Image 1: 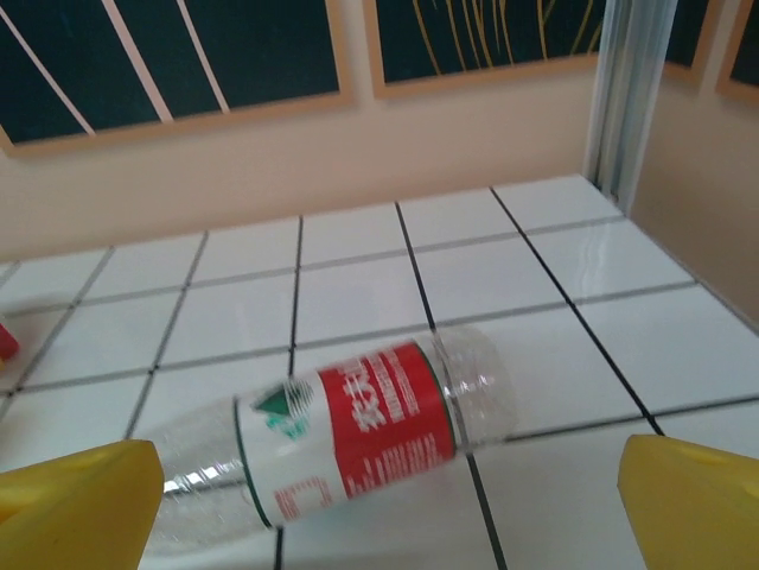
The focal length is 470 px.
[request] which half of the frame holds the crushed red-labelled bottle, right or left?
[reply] left
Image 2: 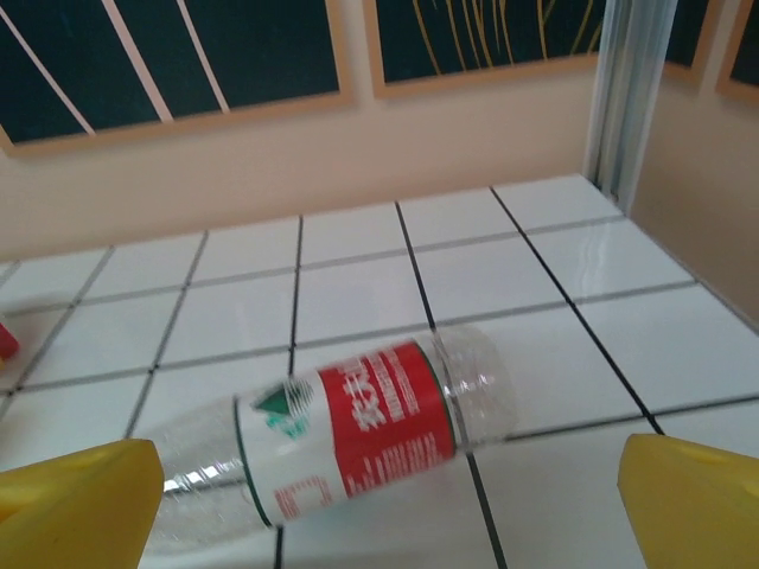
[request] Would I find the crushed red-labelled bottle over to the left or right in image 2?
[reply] left
